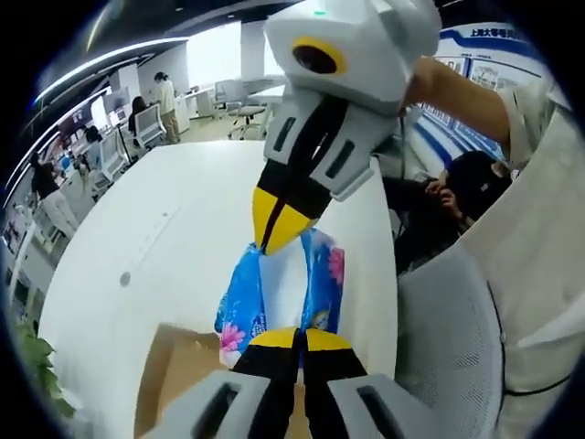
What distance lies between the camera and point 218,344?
183 millimetres

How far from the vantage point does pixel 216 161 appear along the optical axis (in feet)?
2.027

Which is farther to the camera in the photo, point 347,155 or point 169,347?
point 169,347

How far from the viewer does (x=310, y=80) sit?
0.273ft

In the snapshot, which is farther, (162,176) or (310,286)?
(162,176)

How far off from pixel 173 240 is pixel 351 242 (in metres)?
0.419

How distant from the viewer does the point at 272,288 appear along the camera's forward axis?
0.471 ft

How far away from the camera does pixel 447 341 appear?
0.210m

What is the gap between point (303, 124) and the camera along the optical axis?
0.109m

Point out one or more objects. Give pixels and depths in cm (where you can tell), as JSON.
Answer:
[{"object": "grey mesh chair", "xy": [447, 339]}, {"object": "box", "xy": [173, 375], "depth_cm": 19.4}, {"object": "white round table", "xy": [164, 219], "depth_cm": 43.0}]

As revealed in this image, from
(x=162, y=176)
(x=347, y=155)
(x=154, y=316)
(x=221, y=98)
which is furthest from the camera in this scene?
(x=221, y=98)

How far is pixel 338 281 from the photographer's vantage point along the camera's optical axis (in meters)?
0.143

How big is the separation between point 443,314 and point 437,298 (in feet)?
0.104

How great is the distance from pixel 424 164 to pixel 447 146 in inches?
21.49

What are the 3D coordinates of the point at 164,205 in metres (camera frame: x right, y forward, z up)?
(-0.416, 0.468, 0.102)

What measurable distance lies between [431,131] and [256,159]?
2.625 metres

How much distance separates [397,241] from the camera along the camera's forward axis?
799 millimetres

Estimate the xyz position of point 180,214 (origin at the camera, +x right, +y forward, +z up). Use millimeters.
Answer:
(-328, 444, 67)
